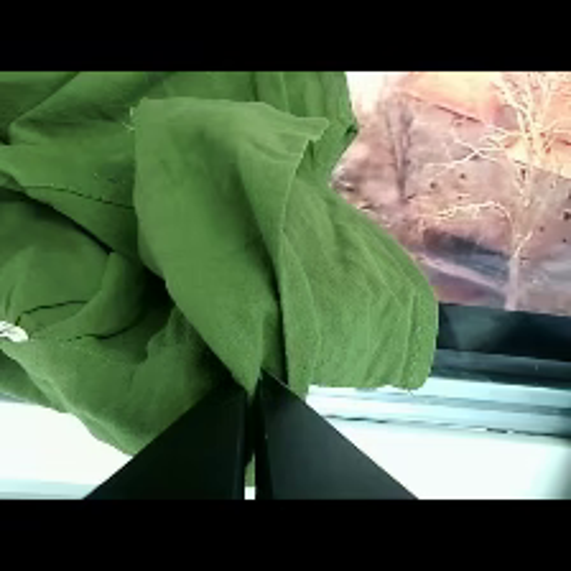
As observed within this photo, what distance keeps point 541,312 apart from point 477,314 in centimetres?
4.9

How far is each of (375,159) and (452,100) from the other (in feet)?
0.209

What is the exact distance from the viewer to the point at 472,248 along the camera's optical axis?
0.431 meters

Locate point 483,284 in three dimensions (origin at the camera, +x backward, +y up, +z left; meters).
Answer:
(-0.439, 0.025, -0.177)

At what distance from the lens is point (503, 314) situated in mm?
448

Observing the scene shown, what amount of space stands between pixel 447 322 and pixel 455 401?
0.067 meters

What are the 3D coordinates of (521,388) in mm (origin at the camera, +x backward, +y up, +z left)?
(-466, -57, -218)

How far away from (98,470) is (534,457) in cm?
35.3

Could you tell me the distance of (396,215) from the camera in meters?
0.419

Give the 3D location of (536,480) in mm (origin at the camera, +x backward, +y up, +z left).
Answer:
(-486, -135, -239)

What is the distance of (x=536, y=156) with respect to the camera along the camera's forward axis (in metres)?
0.415

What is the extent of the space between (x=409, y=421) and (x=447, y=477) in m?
0.061

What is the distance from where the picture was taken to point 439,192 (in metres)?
0.418

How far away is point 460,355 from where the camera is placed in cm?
45.6

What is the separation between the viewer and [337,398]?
456 millimetres

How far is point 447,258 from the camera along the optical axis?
1.414 feet

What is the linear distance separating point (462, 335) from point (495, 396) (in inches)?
2.40

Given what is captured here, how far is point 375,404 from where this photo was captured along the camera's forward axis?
1.511 feet
